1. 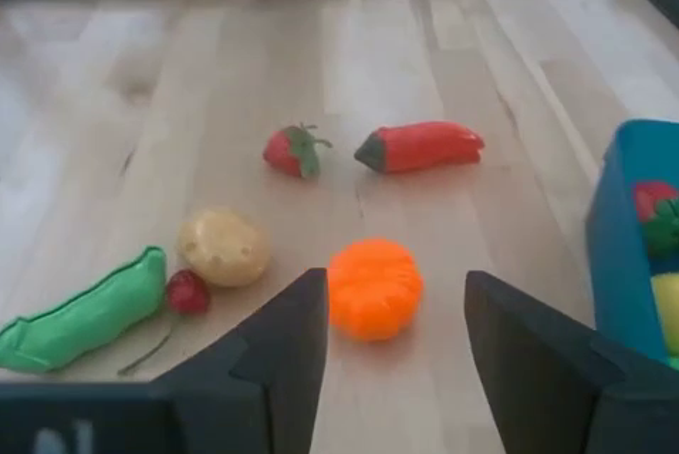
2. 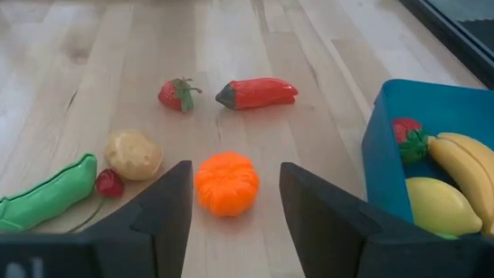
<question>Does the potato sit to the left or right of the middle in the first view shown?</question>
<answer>left</answer>
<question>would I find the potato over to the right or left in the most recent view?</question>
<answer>left</answer>
